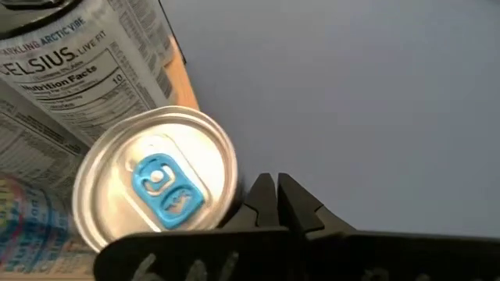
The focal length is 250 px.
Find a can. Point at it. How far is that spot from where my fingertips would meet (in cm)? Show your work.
Where the fingertips would meet: pixel (278, 183), depth: about 10.9 cm
Can: pixel (155, 183), depth: about 9.7 cm
Ahead = object depth - fingertip depth = 9.7 - 10.9 = -1.2 cm
Right of the fingertips: about -4.9 cm
Down from the fingertips: about -0.2 cm
Straight-line distance = sqrt(ahead^2 + right^2 + down^2) = sqrt((-1.2)^2 + (-4.9)^2 + (-0.2)^2) = 5.0 cm
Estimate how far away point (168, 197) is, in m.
0.094
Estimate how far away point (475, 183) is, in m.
0.205
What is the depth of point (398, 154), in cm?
23.0
